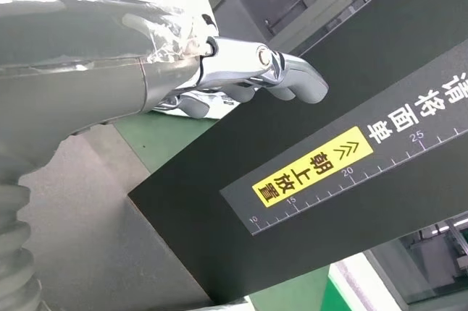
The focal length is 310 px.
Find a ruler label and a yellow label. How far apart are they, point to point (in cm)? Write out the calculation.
Ruler label: at (467, 88), depth ~ 15.7 cm
Yellow label: at (345, 148), depth ~ 19.0 cm
Offset in the image plane ~ 5.8 cm
Depth offset = 19.0 - 15.7 = 3.3 cm
Straight-line distance = sqrt(offset in the image plane**2 + depth offset**2) = sqrt(5.8**2 + 3.3**2) = 6.7 cm
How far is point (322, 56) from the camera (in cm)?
17.8
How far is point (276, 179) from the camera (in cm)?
21.5
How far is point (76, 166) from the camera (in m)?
0.246
